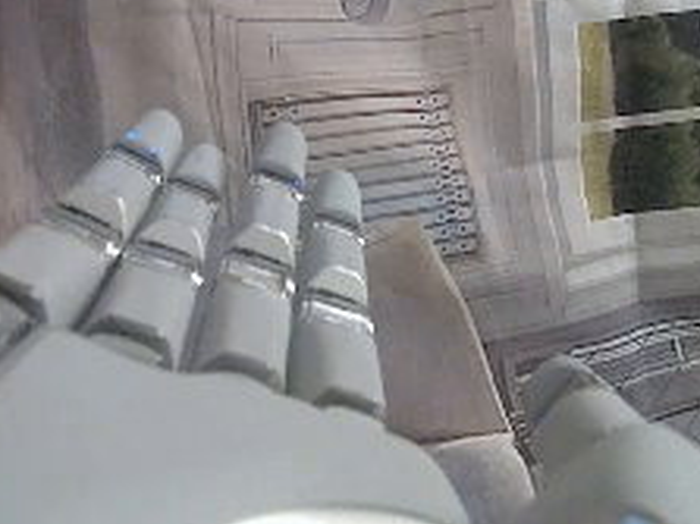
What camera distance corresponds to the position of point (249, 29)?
0.519 meters

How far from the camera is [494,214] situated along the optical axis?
61.0cm

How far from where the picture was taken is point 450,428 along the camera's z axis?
58.4 centimetres

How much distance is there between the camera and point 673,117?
2.094 feet

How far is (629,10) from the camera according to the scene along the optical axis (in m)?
0.617

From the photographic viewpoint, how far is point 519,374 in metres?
0.629

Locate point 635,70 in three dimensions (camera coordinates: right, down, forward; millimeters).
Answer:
(257, -162, 627)

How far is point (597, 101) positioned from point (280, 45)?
0.966 feet

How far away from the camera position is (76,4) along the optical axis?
47.7 cm

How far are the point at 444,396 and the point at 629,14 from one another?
1.159 ft

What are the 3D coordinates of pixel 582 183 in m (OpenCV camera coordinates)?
(0.211, -0.069, 0.641)

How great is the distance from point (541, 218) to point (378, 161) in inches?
6.50

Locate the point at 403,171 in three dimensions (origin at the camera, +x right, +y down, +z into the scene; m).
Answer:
(0.043, -0.071, 0.576)

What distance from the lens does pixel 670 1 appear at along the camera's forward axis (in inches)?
24.49

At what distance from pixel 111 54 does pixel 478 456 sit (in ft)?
1.334

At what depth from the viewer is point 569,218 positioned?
0.638 meters
